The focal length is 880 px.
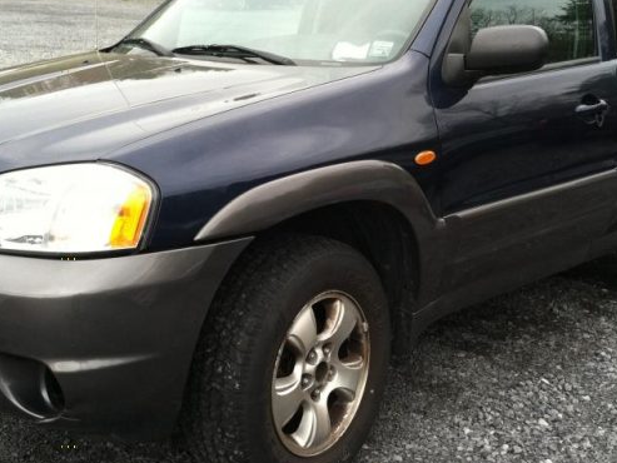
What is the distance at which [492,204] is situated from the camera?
3.08m

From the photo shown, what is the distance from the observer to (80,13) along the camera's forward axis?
27.0m

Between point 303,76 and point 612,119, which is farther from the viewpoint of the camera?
point 612,119

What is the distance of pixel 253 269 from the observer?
2454 mm

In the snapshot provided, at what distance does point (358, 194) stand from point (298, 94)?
0.35 m

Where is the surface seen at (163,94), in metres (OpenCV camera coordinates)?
(-0.45, -0.43, 2.72)

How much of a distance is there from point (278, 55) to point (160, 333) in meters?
1.29

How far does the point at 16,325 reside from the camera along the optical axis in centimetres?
217

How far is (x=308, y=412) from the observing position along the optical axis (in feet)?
8.84

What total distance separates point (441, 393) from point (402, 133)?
1130 millimetres

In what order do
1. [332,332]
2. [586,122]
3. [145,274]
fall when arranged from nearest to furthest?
1. [145,274]
2. [332,332]
3. [586,122]

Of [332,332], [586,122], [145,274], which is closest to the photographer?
[145,274]

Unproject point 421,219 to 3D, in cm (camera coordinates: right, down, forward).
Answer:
(36, -4, 282)

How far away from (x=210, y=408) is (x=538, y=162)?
5.09 ft

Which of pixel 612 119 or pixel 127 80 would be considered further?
pixel 612 119

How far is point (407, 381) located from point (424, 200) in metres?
0.93

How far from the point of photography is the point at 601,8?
3.61m

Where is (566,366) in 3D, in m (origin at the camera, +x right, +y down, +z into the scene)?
(1.06, 0.55, 3.64)

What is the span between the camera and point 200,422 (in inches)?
96.8

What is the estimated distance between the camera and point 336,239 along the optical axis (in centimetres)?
278

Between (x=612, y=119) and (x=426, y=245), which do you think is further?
(x=612, y=119)

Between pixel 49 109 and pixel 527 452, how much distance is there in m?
1.90

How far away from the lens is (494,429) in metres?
3.11
